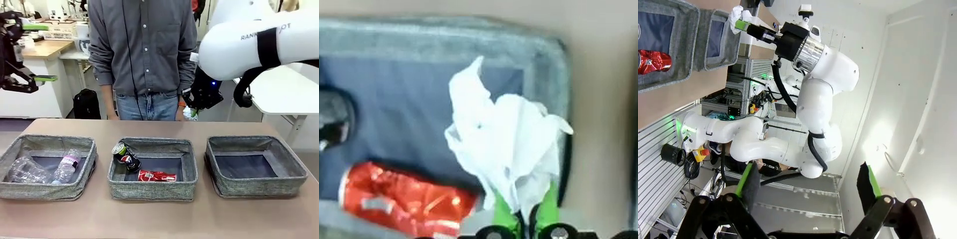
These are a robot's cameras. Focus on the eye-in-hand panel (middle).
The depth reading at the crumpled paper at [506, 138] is 13 cm.
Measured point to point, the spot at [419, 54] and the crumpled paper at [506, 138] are 26 cm apart.
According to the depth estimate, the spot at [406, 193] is 37 cm from the camera.
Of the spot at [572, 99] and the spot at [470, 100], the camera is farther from the spot at [572, 99].
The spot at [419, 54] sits 38 cm from the camera.
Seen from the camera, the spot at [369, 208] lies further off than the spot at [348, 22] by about 6 cm.
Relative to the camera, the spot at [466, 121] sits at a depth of 14 cm.
